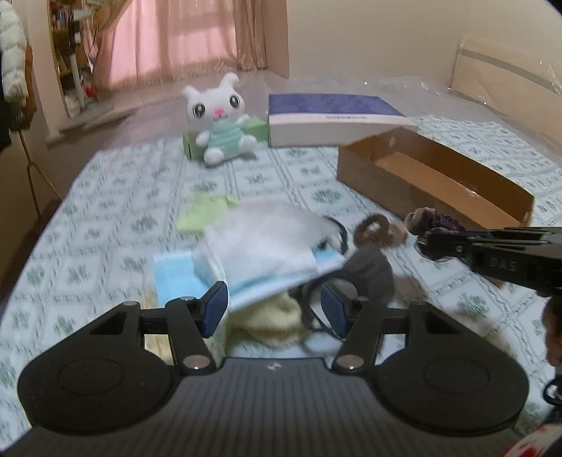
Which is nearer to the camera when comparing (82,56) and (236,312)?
(236,312)

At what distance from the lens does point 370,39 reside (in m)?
1.146

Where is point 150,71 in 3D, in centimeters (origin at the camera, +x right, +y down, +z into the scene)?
(-95.7, -117.2, 162.8)

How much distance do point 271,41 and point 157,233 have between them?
1.611m

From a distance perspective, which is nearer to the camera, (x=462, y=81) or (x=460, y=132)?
(x=460, y=132)

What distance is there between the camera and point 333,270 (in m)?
0.227

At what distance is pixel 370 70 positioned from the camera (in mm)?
1268

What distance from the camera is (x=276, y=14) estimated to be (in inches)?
46.10

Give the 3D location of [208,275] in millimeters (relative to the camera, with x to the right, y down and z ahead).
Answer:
(-55, 45, 214)

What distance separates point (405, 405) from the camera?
0.134ft

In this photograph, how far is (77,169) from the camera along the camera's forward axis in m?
1.235

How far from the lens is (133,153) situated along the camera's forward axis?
0.600m

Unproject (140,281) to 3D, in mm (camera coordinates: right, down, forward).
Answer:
(-168, 74, 295)

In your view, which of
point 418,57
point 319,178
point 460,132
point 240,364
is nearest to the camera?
point 240,364

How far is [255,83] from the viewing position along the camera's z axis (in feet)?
3.624

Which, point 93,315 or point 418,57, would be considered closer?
point 93,315

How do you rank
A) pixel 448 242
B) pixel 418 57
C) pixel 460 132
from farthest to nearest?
pixel 418 57 → pixel 460 132 → pixel 448 242

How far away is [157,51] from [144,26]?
0.257 metres

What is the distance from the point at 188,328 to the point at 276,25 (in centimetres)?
166.3

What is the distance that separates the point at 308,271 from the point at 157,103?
1166mm

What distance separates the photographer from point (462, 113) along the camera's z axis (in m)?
0.867

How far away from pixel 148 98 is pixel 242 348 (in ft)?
4.992

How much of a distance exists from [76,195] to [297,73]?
3.980 ft
